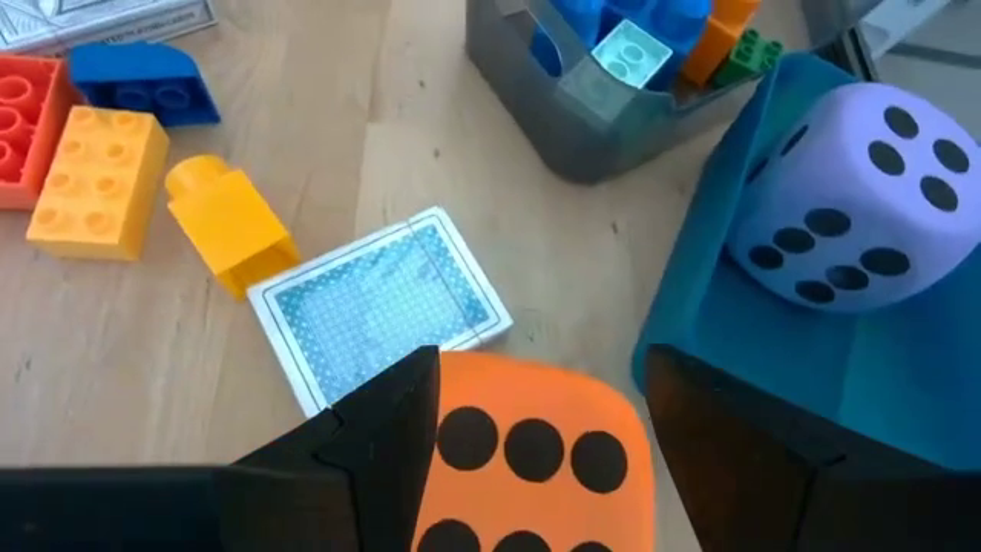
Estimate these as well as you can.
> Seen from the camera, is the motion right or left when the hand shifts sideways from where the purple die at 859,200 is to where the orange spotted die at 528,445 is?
Left.
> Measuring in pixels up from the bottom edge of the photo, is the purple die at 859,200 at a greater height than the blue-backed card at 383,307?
Yes.
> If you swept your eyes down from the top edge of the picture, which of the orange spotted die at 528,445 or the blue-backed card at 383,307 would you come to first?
The blue-backed card.
